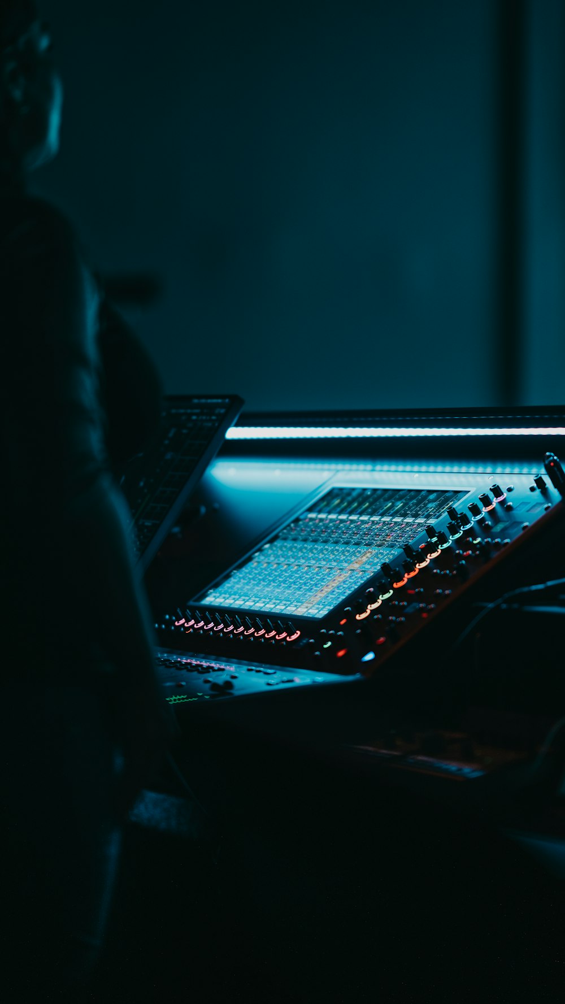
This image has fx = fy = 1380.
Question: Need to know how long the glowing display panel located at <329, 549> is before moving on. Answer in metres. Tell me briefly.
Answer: At full length, the glowing display panel located at <329, 549> measures close to 0.36 m.

